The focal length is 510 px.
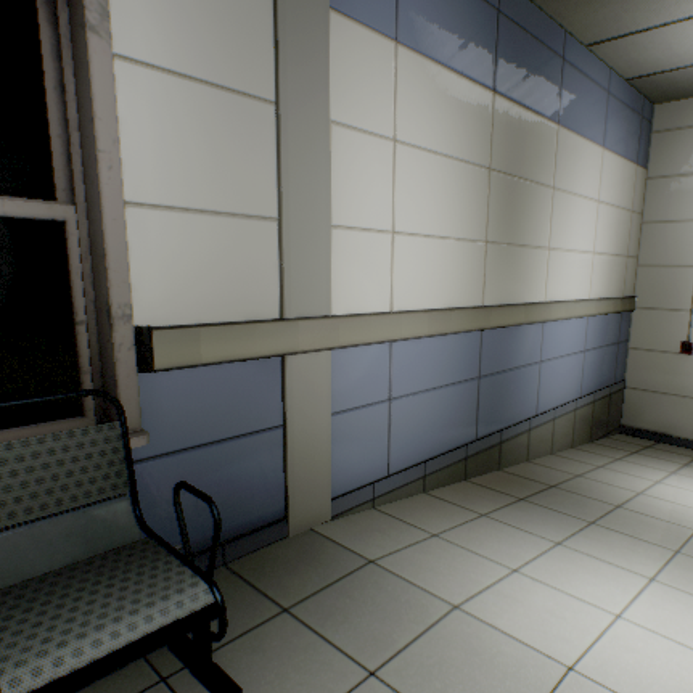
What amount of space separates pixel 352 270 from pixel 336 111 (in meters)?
0.79

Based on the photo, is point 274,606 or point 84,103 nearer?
point 84,103

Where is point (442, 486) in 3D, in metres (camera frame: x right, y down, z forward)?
(0.71, 1.02, 3.62)

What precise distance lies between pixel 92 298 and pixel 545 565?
2396 mm

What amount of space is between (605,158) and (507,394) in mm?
2684

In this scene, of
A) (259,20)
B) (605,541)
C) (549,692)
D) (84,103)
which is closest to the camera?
(549,692)

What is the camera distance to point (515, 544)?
107 inches

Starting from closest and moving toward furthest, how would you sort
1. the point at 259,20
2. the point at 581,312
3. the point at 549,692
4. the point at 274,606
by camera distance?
the point at 549,692 → the point at 274,606 → the point at 259,20 → the point at 581,312

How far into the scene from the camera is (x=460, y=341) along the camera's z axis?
3598 mm

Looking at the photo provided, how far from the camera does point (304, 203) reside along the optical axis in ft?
8.32

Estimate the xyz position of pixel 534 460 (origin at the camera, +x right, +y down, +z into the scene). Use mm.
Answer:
(1747, 1062, 4539)

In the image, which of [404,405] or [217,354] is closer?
[217,354]

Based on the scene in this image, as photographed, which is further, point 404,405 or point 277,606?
point 404,405

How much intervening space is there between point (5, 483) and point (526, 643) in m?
1.86

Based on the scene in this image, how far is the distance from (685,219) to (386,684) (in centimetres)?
589

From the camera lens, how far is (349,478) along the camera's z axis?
2991 millimetres

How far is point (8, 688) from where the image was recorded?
1.20 m

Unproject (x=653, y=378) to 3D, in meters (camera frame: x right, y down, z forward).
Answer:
(3.73, 0.40, 5.85)

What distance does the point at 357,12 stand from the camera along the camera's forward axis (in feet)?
8.76

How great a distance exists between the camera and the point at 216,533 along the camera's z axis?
1.60m

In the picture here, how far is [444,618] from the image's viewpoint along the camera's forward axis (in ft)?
6.58

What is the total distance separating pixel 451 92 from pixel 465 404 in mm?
2083

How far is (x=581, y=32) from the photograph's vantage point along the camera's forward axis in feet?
13.4
